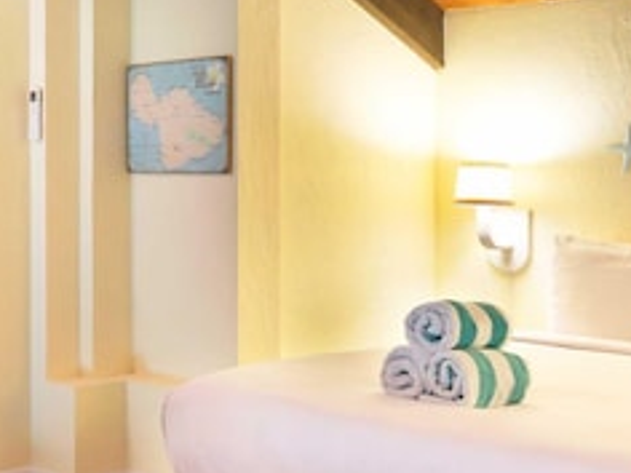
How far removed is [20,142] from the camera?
14.5 ft

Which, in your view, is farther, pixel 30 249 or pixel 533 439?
pixel 30 249

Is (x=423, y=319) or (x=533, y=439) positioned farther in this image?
(x=423, y=319)

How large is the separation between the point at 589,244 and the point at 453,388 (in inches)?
70.8

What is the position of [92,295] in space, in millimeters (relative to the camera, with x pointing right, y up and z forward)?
(-858, -227, 4432)

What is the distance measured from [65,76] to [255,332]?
1.22 metres

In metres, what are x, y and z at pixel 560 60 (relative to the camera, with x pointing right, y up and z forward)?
(1.01, 0.73, 4.85)

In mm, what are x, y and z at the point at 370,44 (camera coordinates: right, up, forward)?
(237, 839, 5116)

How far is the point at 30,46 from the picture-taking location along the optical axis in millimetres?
4415

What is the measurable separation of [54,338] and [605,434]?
2.53 meters

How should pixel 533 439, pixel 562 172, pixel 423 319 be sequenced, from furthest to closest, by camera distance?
pixel 562 172 > pixel 423 319 > pixel 533 439

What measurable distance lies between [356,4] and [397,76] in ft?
1.28

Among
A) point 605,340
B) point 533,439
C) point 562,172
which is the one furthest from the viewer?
point 562,172

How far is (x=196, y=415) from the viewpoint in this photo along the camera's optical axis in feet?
10.2

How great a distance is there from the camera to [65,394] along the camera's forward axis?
4.31 meters

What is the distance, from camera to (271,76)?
428 cm

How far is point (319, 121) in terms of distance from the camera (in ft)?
16.3

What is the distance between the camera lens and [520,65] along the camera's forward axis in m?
4.99

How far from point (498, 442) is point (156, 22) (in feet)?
8.33

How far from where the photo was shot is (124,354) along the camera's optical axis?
4.54 metres

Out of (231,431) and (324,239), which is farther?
(324,239)

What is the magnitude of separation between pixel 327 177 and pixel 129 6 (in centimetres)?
111

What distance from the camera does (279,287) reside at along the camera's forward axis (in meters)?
4.51
